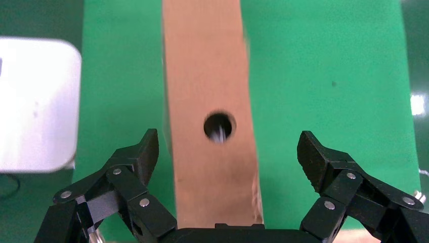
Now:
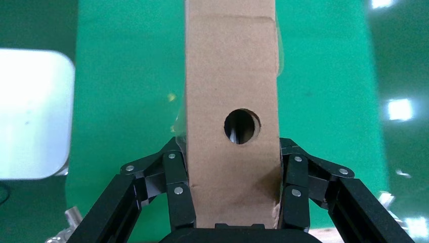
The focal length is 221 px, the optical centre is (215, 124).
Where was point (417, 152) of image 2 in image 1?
out of view
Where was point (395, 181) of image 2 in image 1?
out of view
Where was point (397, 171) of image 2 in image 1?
out of view
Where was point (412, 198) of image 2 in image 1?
out of view
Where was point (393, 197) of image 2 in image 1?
out of view
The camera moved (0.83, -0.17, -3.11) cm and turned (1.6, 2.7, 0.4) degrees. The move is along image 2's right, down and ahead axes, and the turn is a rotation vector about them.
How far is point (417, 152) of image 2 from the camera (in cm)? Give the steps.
Same point in image 1: out of view, so can't triangulate
Depth by eye ≈ 45.1 cm
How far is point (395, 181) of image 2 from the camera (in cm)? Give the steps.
Same point in image 1: out of view, so can't triangulate
Depth by eye ≈ 44.0 cm
